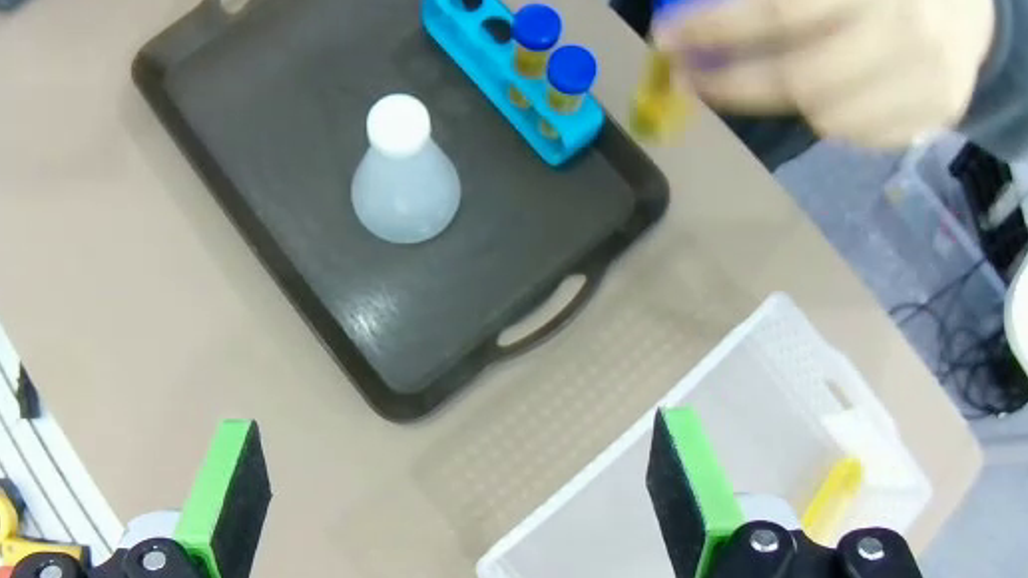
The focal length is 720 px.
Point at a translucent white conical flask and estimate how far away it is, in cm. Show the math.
Pixel: (403, 192)
Opposite edges: (357, 168), (455, 168)
Size in pixels = 455 - 357 = 98 px
True size: about 7.1 cm
Depth = focal length * true size / size in pixels = 720 * 7.1 / 98 = 52.2 cm
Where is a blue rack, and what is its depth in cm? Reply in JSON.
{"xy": [467, 20], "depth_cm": 55.2}
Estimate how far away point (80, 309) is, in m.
0.543
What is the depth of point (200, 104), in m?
0.590
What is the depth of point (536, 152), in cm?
58.1
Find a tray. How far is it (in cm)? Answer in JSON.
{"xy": [261, 90], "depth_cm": 59.4}
